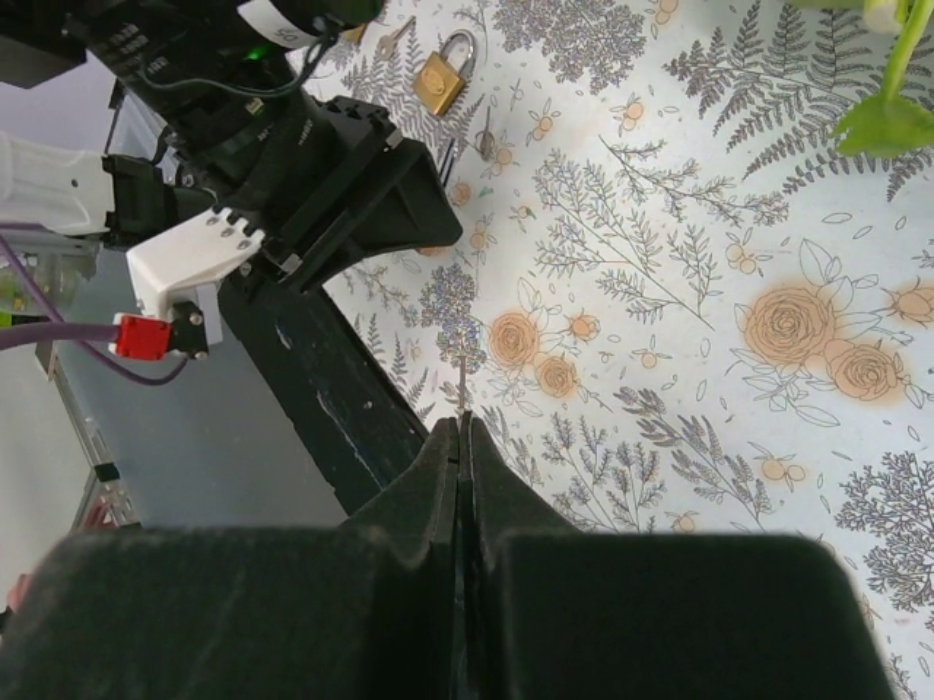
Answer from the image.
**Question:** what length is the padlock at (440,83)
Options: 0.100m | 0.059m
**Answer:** 0.059m

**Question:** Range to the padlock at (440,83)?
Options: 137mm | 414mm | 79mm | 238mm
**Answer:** 414mm

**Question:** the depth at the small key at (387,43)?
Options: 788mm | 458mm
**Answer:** 458mm

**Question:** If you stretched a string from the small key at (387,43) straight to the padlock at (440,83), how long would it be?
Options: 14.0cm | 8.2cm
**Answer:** 8.2cm

